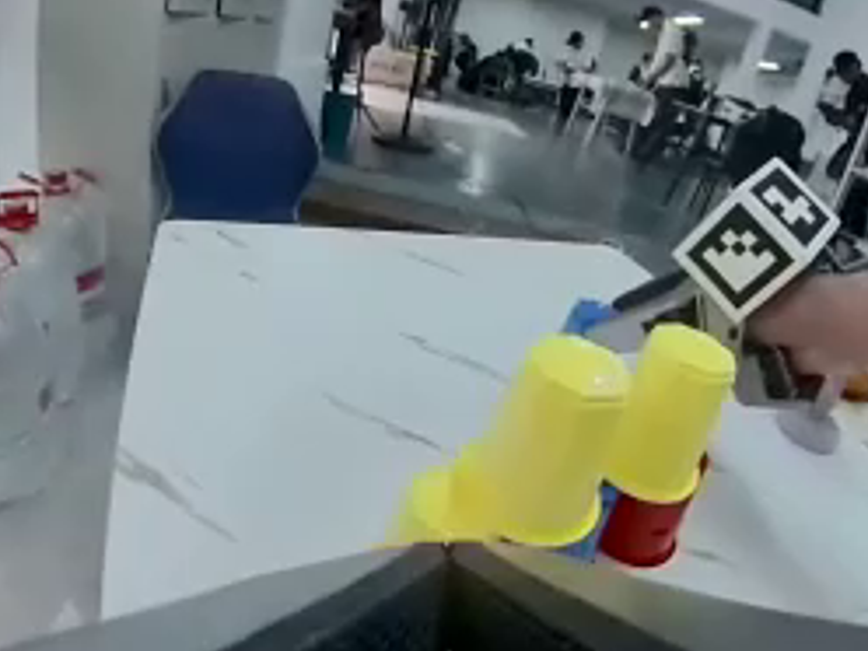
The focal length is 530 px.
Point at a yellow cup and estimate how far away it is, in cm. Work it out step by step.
Position in the image: (530, 481)
Edge pixels: (495, 426), (607, 454)
Apparent size = √((607 - 495)² + (454 - 426)²) = 115 px
Actual size ≈ 4.9 cm
Depth = focal length · actual size / apparent size = 530 · 4.9 / 115 = 22.6 cm
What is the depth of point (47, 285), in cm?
103.0
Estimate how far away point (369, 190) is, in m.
2.645
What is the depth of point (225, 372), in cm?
39.3
